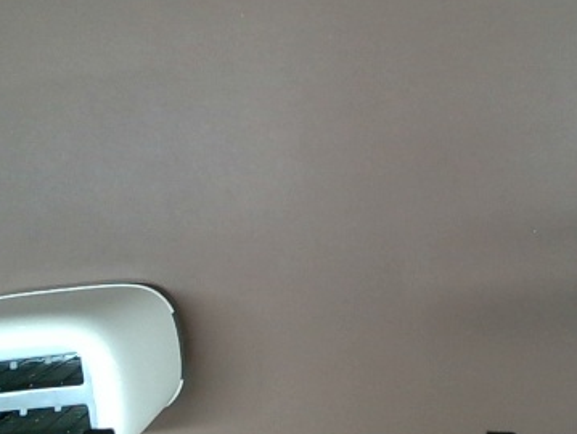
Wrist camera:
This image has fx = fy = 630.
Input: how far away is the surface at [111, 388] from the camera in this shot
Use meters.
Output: ~0.506 meters
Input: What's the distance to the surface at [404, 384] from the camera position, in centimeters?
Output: ~63.3 centimeters
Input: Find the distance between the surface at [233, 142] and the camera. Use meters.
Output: ~0.641 meters
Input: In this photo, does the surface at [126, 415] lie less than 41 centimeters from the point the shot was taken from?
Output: no
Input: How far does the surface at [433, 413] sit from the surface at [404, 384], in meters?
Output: ~0.043 meters
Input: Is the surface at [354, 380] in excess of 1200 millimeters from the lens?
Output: no
